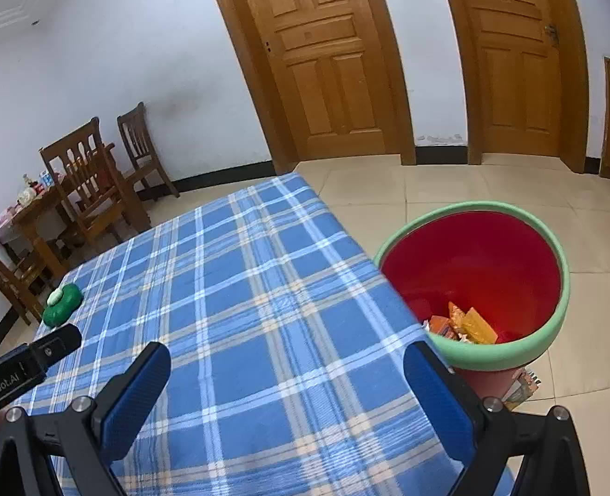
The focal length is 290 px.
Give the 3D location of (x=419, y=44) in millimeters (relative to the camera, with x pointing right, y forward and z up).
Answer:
(654, 1196, 1133)

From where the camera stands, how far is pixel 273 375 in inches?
8.07

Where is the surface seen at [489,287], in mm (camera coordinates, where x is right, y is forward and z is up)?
(300, 388, -58)

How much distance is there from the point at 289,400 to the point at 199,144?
2206 millimetres

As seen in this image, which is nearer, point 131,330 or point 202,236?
point 131,330

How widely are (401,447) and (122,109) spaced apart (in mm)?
2758

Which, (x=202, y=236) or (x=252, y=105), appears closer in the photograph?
(x=202, y=236)

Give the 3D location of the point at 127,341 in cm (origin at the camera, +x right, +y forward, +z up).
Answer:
(-20.5, 27.0, -10.7)

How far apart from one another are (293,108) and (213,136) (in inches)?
24.56

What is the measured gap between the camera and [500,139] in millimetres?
1531

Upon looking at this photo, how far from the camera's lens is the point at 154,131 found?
2.005m

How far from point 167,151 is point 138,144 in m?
0.289

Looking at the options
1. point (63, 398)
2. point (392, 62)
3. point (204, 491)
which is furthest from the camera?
point (392, 62)

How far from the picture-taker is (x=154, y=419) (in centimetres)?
18.7

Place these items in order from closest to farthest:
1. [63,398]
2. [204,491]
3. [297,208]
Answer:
1. [204,491]
2. [63,398]
3. [297,208]

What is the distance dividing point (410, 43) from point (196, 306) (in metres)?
1.677

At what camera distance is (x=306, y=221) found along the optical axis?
37.1 cm

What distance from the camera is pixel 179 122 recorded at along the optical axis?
6.276ft

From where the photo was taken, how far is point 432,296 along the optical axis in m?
0.438

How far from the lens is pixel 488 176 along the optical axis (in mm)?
1392

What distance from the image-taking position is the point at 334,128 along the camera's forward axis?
190.7 cm

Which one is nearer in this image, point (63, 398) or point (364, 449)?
point (364, 449)

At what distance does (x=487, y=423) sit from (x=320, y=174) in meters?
1.898
